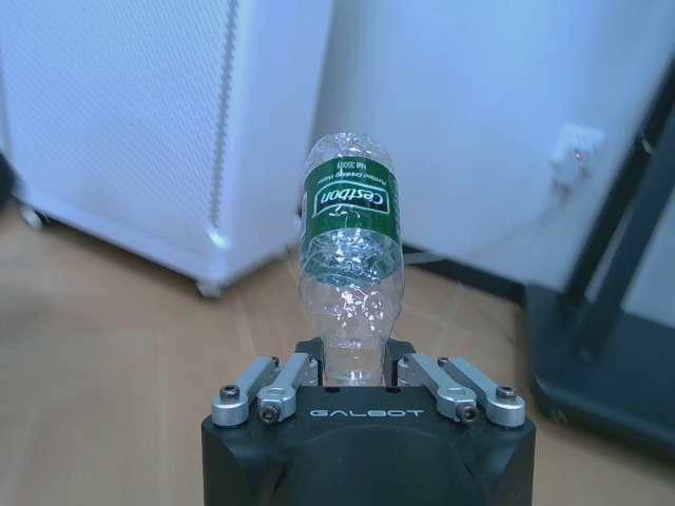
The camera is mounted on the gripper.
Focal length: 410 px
**Range to the spot at (209, 238)?**
27.8 in.

**How far is the spot at (413, 232) located from the spot at (87, 120)?**
30.3 in.

**Tell me: the spot at (346, 46) or the spot at (87, 120), which is nearer the camera?**
The spot at (87, 120).

